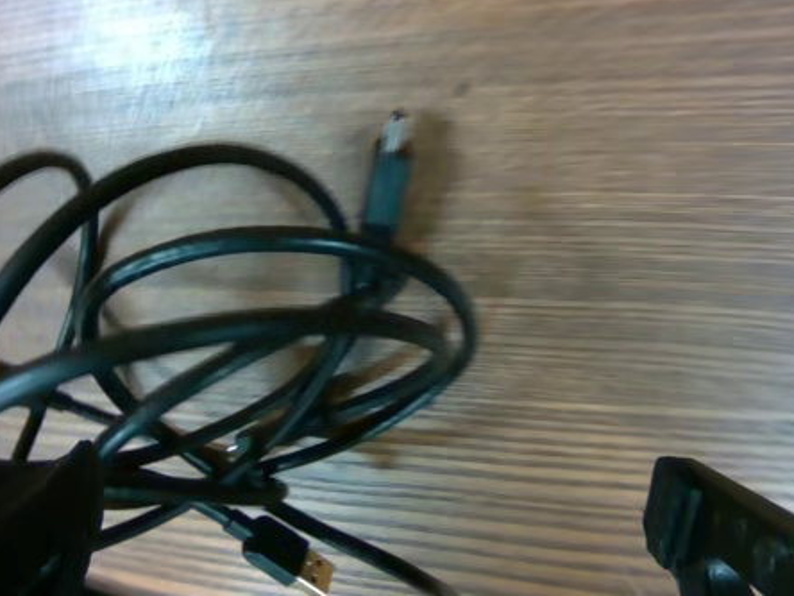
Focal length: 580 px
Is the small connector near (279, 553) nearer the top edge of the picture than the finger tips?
No.
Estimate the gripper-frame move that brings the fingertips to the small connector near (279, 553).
Left: 3.4 centimeters; down: 9.1 centimeters; forward: 6.2 centimeters.
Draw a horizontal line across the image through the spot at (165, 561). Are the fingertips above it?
Yes.
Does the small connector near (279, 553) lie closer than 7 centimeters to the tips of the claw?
No.
